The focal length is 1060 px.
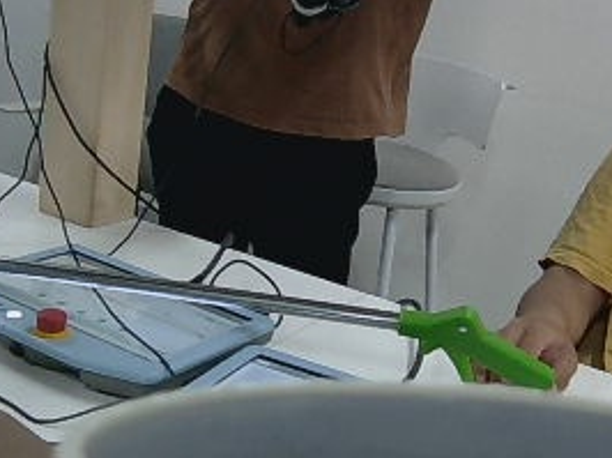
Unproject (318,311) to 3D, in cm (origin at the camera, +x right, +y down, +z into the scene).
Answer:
(1.3, 8.3, 106.1)

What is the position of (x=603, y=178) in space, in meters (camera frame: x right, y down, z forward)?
(0.412, -0.069, 1.477)

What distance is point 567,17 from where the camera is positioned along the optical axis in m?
2.363

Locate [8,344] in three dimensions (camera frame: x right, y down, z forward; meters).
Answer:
(-0.284, 0.110, 1.011)

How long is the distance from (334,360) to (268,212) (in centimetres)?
66.1

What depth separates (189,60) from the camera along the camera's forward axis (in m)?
1.759

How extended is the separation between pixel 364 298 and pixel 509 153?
1266mm

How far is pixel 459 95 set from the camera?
2225 millimetres

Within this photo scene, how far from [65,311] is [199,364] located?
13.8 centimetres

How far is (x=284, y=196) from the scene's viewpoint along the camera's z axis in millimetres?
1725

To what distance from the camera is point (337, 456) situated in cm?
16.6

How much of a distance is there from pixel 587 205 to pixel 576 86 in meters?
0.975

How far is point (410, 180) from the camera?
213.4 cm

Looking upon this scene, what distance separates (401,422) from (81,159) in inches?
50.33

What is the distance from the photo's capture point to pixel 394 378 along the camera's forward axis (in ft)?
3.555

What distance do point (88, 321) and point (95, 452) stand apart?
926 millimetres

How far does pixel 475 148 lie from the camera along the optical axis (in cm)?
235.1

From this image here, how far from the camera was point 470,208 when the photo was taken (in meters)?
2.553
